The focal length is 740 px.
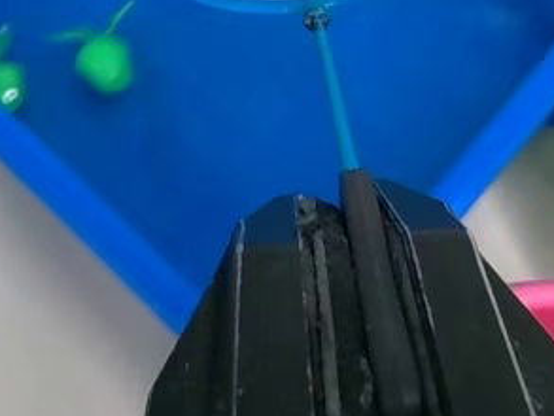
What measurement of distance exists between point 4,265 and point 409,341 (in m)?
0.22

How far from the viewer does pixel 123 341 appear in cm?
24.0

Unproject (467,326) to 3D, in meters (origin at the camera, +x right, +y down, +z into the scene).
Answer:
(0.016, 0.010, 0.063)

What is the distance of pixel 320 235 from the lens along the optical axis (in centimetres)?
7.6

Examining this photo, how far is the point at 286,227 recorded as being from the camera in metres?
0.07

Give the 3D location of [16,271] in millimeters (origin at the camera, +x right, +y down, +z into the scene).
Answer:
(-87, 21, 253)

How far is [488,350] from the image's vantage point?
6.1 cm

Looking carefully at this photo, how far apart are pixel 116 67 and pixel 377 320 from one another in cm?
21.1

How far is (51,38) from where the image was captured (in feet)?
0.92

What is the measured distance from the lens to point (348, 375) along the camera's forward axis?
0.206ft

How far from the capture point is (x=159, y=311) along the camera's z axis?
0.572 feet

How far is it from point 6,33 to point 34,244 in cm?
8.8

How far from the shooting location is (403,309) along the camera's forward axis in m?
0.07

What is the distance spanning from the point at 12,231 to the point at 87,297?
0.122ft

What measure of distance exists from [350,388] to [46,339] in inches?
7.91

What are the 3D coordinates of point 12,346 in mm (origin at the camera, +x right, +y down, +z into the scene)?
(-85, 44, 245)

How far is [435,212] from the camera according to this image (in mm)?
76
